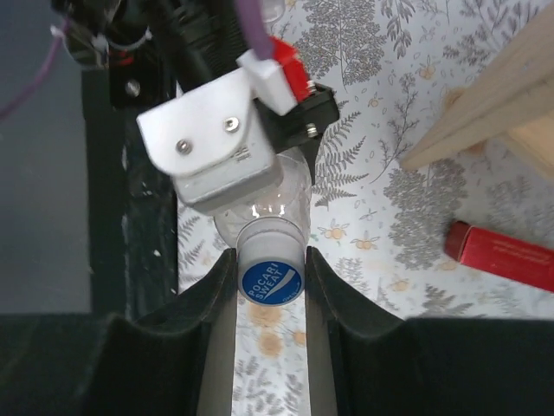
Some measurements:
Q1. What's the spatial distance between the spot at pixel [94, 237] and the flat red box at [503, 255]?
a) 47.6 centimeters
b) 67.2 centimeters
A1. a

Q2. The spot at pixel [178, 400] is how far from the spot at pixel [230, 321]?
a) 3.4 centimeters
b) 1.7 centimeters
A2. a

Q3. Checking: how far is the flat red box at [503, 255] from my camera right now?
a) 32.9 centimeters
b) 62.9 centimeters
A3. a

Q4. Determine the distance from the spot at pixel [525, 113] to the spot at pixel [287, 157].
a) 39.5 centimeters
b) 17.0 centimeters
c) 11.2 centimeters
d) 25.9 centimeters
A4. c

